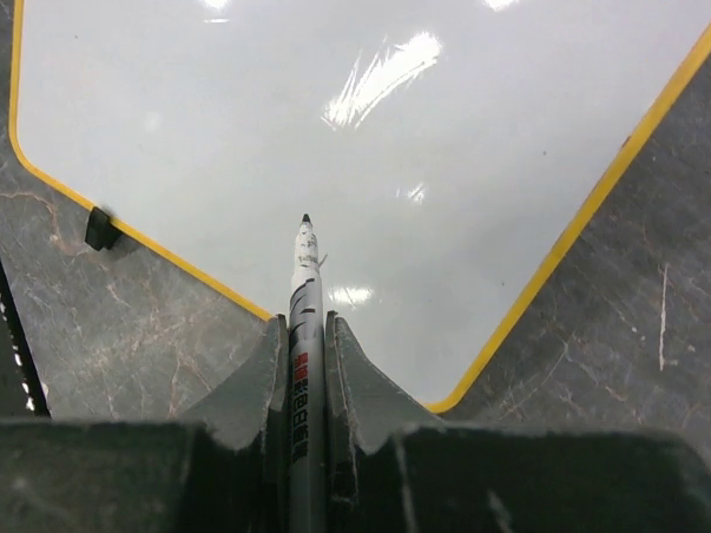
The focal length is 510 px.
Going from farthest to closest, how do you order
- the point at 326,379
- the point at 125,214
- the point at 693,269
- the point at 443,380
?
the point at 693,269, the point at 125,214, the point at 443,380, the point at 326,379

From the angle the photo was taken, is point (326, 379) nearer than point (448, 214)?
Yes

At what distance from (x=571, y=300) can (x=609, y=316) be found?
2.5cm

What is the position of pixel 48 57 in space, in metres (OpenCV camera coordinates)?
(-0.190, -0.130, 0.301)

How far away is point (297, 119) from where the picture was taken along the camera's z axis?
0.26m

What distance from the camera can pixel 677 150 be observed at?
369 mm

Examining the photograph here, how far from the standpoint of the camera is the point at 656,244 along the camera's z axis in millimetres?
351

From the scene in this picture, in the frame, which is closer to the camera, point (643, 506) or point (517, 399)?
point (643, 506)

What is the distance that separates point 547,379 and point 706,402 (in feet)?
0.31

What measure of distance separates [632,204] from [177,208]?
30.1 centimetres

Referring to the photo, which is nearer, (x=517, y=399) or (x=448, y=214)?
(x=448, y=214)

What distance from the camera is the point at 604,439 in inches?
1.39

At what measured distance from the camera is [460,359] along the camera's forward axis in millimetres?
275

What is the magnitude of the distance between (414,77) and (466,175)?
0.05 metres

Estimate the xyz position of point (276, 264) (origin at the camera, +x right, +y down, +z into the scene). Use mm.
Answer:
(-47, -1, 298)

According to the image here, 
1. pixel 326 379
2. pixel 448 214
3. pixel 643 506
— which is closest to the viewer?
pixel 643 506

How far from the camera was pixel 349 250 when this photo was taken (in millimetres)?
277

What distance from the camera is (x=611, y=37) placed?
0.21 metres

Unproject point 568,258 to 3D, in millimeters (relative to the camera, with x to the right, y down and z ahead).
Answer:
(141, -5, 349)

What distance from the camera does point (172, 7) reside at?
0.867 feet

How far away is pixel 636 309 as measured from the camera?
340mm

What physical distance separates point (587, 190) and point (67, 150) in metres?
0.31

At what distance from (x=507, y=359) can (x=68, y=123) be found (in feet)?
1.05
